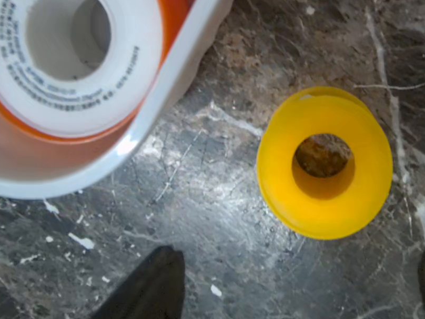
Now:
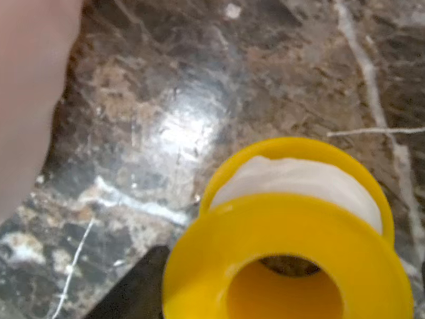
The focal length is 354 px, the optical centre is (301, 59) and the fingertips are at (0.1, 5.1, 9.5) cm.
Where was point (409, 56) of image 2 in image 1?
[402, 45]
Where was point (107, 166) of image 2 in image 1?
[219, 94]
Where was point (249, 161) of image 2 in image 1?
[305, 95]
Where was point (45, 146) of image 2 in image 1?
[193, 72]
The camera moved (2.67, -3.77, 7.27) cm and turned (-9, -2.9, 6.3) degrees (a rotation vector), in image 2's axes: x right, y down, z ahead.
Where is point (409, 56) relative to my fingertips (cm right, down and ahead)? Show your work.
In image 1: (402, 45)
Lens distortion: small
With the camera's turn undone = (402, 45) rotated by (9, 2.9, -6.3) degrees = (419, -25)
Shift in y = -25 - 56 = -81 px
Pixels from centre = -25 - 59 = -84 px
Depth = (focal length * move down - pixels from centre * move ahead) / shift = (354 * (-3.77) - (-84) * 7.27) / (-81) = (-1334.58 - (-610.68)) / (-81) = -723.9 / (-81) = 8.9 cm
Right of the camera = (x - centre x) * depth / focal length = (409 - 301) * 8.9 / 354 = 2.7 cm
Down from the camera = (y - centre y) * depth / focal length = (56 - 59) * 8.9 / 354 = -0.1 cm
From the fingertips = (right, down, depth) - fingertips = (2.7, -0.1, 8.9) - (0.1, 5.1, 9.5) = (2.6, -5.2, -0.6) cm
Would closing now pinch that exact spot? no
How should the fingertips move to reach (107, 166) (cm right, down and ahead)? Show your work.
In image 1: (219, 94)
Lens distortion: small
With the camera's turn undone = (219, 94) rotated by (9, 2.9, -6.3) degrees = (239, 46)
Shift in x = 239 - 107 = 132 px
Pixels from centre = 239 - 301 = -62 px
Depth = (focal length * move right - pixels from centre * move ahead) / shift = (354 * 2.67 - (-62) * 7.27) / 132 = (945.18 - (-450.74)) / 132 = 1395.92 / 132 = 10.6 cm
Right of the camera: about -5.8 cm
Down from the camera: about 3.0 cm
From the fingertips = (right, down, depth) - fingertips = (-5.8, 3.0, 10.6) - (0.1, 5.1, 9.5) = (-5.9, -2.1, 1.1) cm
Would closing now pinch that exact spot? no
